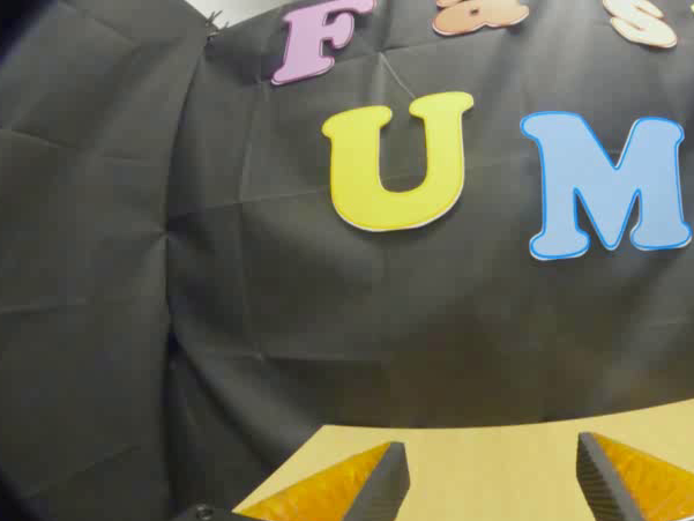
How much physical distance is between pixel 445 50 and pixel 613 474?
823mm

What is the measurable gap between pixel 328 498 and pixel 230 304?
0.764m

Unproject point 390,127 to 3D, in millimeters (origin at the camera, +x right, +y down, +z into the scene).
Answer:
(70, -294, 684)

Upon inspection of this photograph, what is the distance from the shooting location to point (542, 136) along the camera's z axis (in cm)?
56.8

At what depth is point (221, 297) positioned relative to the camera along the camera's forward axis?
2.691 feet

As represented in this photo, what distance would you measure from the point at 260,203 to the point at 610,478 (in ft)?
2.589

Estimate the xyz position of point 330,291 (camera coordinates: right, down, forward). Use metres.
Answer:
(-0.033, 0.067, 0.720)

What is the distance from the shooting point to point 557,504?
334 mm

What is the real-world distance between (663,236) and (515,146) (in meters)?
0.340

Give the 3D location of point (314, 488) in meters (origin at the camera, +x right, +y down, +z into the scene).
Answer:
(-0.018, 0.080, 0.098)

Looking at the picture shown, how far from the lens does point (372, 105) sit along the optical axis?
0.701 metres

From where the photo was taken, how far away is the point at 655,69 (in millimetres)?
472

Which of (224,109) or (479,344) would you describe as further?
(224,109)

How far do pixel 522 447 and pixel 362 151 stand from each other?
695mm

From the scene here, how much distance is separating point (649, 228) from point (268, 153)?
0.795m

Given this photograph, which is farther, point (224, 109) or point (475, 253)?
point (224, 109)

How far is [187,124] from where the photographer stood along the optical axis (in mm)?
901

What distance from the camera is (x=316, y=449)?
2.027 feet

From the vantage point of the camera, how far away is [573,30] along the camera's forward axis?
541 millimetres

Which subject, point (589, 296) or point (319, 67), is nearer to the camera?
point (589, 296)

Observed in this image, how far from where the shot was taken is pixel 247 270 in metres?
0.792
